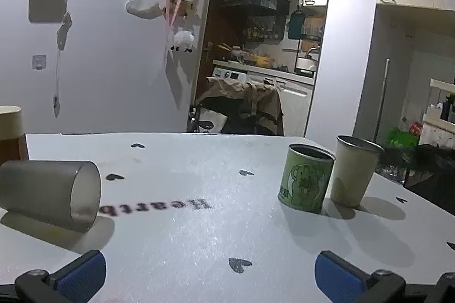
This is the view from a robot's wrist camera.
To grasp the green can, what opening width is needed? I need it in cm. Answer: 6.8 centimeters
Which of the two, the beige tapered cup at (x=5, y=143) or the green can, is further from the camera? Answer: the green can
The white cup at (x=357, y=157) is how far from the camera? I need it in cm. Answer: 45.2 centimeters
